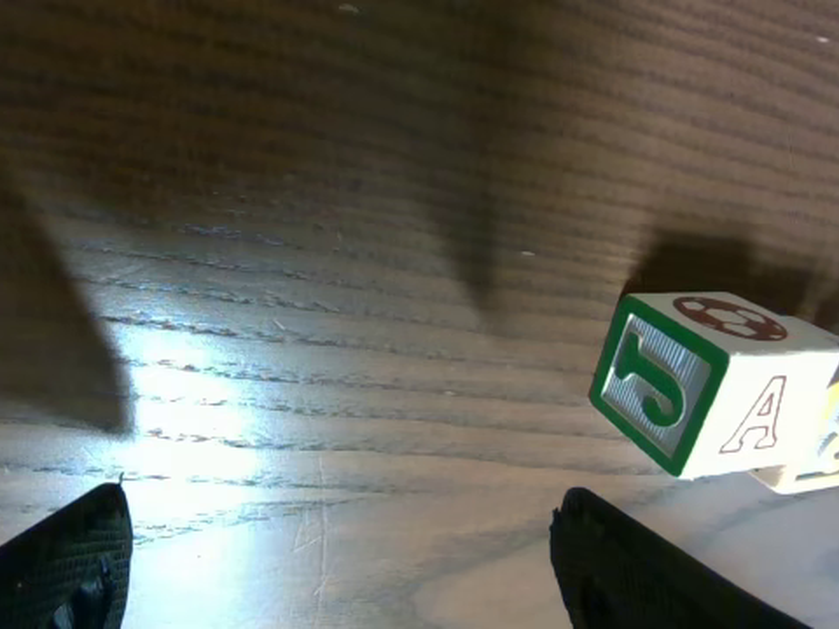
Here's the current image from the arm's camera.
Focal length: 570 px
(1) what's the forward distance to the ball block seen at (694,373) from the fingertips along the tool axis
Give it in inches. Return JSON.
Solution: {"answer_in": 0.5}
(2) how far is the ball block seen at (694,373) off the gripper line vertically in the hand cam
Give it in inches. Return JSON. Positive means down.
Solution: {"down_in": -0.8}
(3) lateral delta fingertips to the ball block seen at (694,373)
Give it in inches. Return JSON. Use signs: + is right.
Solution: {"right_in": 2.4}
